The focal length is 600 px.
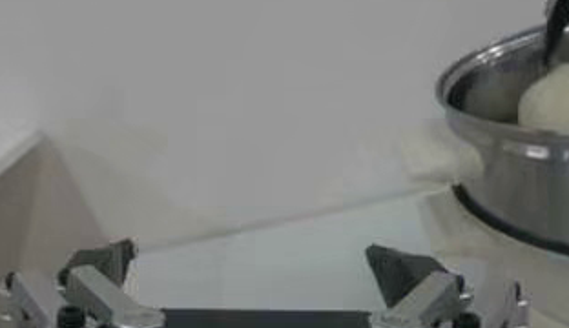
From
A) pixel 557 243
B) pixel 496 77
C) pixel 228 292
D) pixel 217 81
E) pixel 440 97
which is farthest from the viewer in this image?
pixel 217 81

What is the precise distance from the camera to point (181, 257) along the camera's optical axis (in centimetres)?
78.7

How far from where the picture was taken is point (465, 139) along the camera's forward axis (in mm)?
395

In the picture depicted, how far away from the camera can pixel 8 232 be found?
0.824 meters

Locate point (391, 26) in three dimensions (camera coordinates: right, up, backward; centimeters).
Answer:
(12.6, 16.4, -71.6)

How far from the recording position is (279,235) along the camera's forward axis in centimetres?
76.9

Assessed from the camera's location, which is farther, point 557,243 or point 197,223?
point 197,223

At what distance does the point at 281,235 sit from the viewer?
0.769 metres

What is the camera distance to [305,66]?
0.735 meters

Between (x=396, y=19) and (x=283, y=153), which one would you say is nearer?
(x=396, y=19)

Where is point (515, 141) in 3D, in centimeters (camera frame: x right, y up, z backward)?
(12.8, 1.4, -34.8)

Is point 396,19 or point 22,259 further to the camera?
point 22,259

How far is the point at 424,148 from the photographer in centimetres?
41.5

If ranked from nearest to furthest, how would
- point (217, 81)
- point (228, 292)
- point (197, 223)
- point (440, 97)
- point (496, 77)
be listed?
point (440, 97)
point (496, 77)
point (228, 292)
point (217, 81)
point (197, 223)

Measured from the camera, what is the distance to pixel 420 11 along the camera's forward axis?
0.709 metres

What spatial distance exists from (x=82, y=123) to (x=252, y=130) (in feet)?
0.731

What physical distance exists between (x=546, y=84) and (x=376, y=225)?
0.301 m

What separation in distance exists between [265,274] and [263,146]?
0.165m

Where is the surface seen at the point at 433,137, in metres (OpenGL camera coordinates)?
(0.102, 0.019, -0.427)

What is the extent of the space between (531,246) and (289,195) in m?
0.452

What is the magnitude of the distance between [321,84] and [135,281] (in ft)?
1.115

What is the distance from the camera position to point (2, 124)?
2.518ft

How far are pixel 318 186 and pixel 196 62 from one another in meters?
0.224
